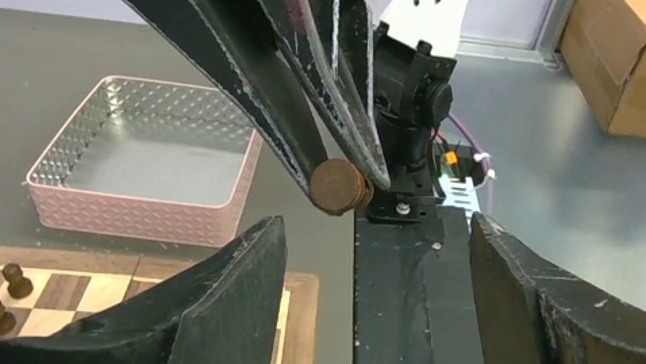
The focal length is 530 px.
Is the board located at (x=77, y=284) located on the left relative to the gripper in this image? Yep
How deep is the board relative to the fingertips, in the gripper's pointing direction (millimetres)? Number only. 99
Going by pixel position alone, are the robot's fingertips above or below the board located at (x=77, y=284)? Above
